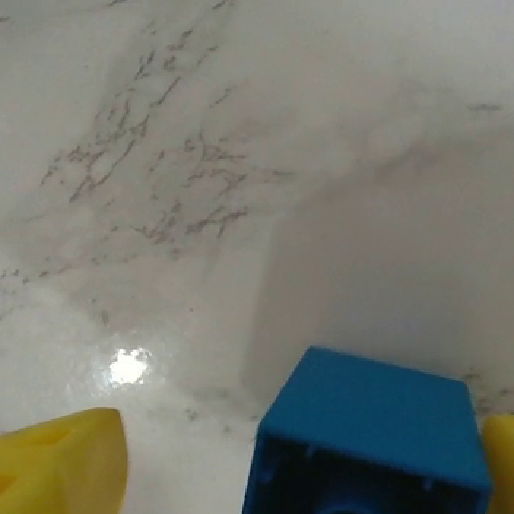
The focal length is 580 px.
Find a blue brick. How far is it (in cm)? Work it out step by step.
Position in the image: (368, 473)
Endpoints: (254, 453), (488, 497)
Apparent span = sqrt((488 - 254)^2 + (497 - 453)^2) = 238 px
Physical span: about 3.2 cm
Distance = focal length * physical span / apparent span = 580 * 3.2 / 238 = 7.8 cm
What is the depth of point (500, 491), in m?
0.085
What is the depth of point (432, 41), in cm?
11.0
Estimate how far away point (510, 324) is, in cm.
11.2
